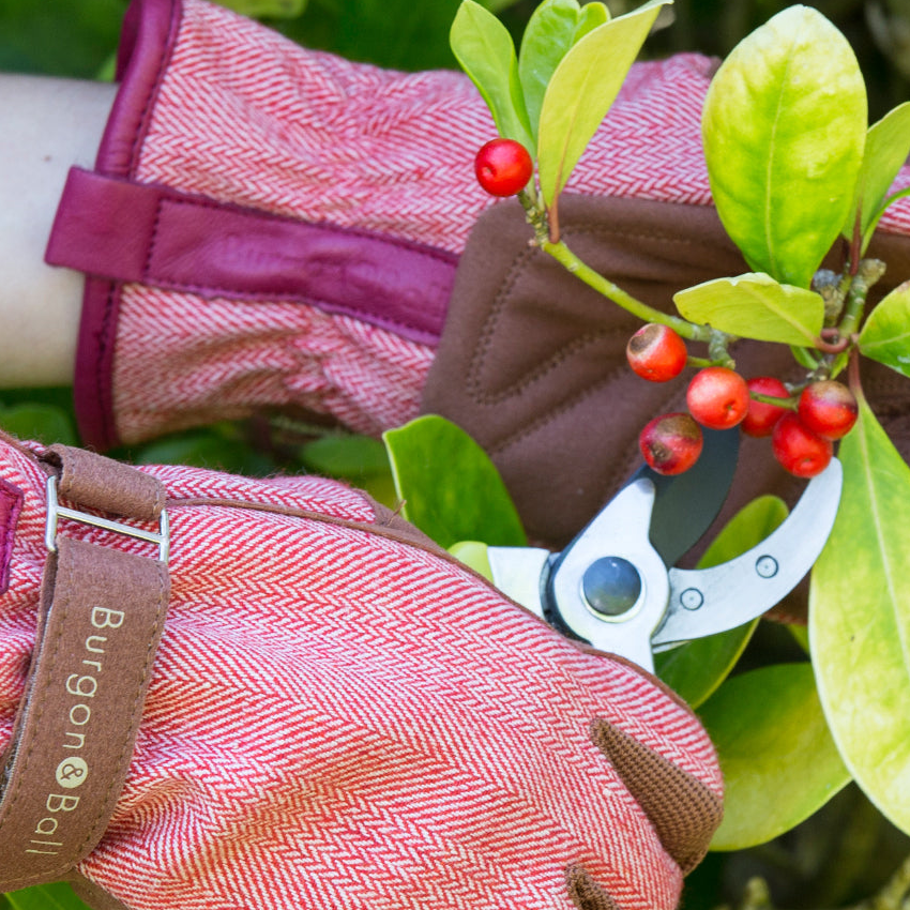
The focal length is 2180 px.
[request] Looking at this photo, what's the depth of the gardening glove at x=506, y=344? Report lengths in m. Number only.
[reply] 0.483
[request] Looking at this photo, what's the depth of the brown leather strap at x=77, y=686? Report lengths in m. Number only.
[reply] 0.396
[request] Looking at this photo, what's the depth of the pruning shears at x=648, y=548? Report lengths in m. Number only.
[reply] 0.456
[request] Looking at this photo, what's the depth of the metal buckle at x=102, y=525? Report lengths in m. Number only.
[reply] 0.409
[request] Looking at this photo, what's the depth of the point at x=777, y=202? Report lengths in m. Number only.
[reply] 0.404
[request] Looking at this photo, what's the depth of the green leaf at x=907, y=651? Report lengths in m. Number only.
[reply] 0.415
